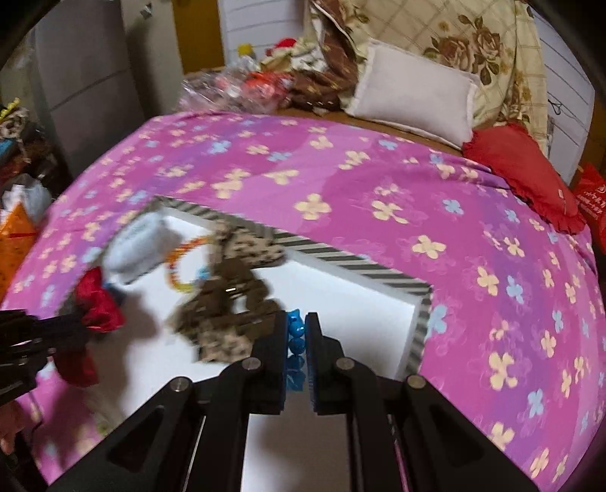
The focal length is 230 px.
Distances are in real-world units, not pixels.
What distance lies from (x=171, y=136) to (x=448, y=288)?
0.684 meters

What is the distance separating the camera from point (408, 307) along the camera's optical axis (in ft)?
0.614

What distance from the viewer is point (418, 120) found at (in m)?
0.513

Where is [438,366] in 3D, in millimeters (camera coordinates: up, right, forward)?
(-92, 125, 153)

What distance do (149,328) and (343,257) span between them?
0.193 metres

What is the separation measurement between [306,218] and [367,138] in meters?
0.274

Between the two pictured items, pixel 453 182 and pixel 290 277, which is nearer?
pixel 290 277

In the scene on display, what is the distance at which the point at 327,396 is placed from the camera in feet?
0.204

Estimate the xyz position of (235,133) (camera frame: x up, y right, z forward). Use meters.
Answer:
(0.289, -0.131, 0.467)

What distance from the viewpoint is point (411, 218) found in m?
0.265

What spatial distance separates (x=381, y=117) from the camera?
56.6cm

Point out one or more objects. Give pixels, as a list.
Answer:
- blue bead bracelet (294, 329)

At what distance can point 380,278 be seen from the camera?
0.185 m

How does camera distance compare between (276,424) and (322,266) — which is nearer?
(276,424)

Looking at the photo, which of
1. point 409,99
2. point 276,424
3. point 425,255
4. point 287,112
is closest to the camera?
point 276,424

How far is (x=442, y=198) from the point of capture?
28.9 centimetres

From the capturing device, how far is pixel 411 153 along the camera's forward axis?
0.368 meters

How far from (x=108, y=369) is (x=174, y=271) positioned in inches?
5.21
